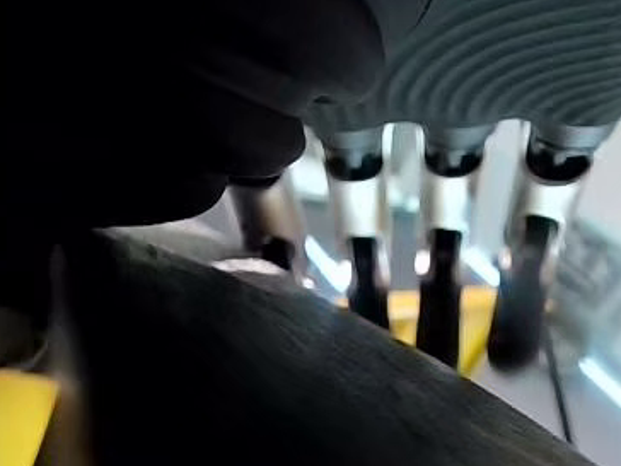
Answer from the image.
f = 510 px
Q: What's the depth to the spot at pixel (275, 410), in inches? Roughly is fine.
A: approx. 2 in
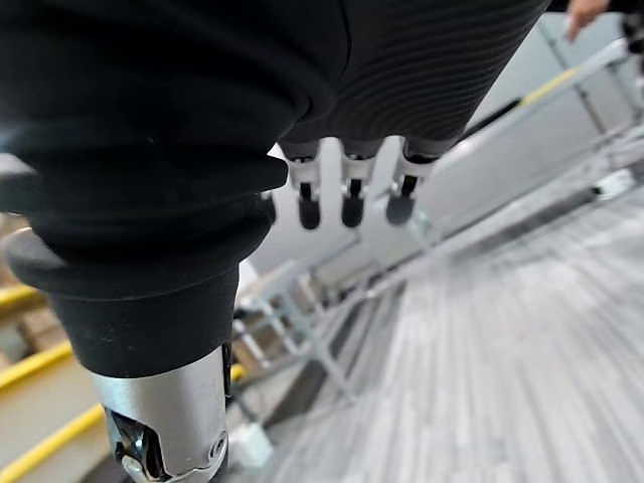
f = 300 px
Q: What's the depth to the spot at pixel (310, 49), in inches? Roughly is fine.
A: approx. 2 in
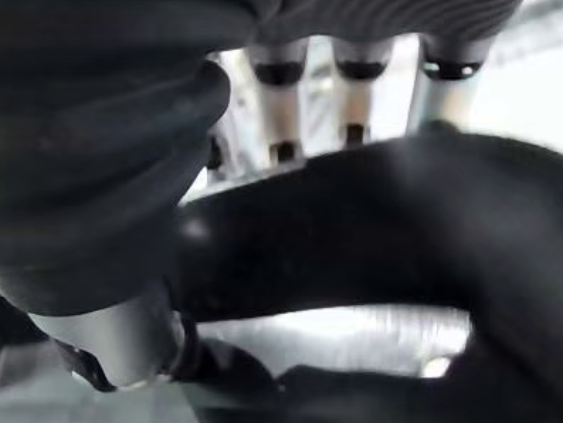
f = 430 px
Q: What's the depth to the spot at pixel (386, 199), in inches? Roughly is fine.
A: approx. 4 in
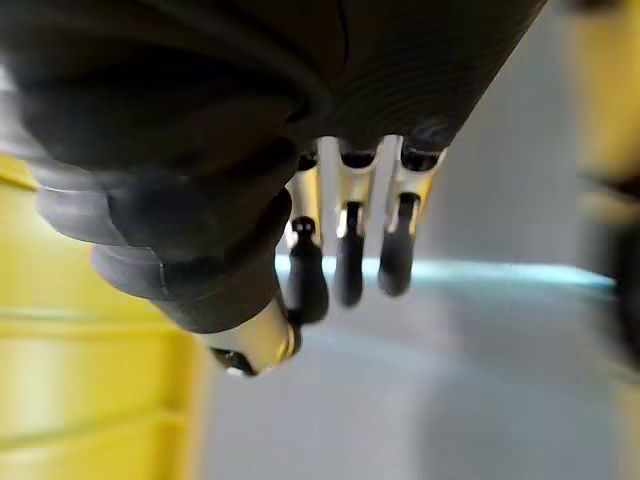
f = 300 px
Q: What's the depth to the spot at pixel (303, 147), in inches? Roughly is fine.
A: approx. 3 in
